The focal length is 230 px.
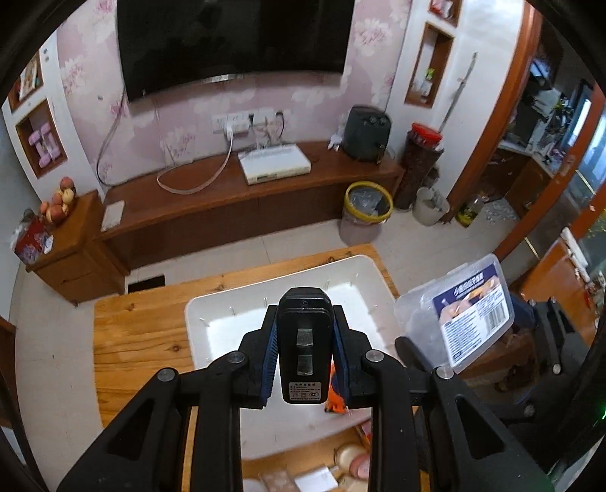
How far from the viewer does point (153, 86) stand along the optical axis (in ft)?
2.178

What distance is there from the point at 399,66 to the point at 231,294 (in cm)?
144.5

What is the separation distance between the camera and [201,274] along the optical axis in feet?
3.786

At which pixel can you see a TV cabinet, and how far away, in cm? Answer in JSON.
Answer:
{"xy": [235, 204], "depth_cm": 103.6}

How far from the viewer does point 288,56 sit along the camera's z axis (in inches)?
31.15

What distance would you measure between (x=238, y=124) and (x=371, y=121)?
69.8 cm

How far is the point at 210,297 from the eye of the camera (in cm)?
32.1

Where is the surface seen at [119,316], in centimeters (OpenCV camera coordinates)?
(-36.9, 12.7, 34.6)

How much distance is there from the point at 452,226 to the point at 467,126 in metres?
0.789

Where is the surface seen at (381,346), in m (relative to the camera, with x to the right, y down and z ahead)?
(0.141, 0.166, 0.378)

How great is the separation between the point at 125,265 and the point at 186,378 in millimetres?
1372

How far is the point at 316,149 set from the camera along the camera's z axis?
49.42 inches

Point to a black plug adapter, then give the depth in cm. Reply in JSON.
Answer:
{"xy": [303, 347], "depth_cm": 10.1}

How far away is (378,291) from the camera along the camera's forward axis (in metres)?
0.381

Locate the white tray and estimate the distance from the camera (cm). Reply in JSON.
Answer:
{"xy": [212, 310], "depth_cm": 34.9}

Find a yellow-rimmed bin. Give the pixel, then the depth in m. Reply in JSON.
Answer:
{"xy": [365, 211], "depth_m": 1.157}

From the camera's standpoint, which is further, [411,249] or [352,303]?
[411,249]

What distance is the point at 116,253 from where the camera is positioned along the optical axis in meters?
0.943

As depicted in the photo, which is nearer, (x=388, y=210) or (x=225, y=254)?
(x=388, y=210)

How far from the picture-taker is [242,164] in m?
1.049

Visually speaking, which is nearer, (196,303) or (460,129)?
(196,303)
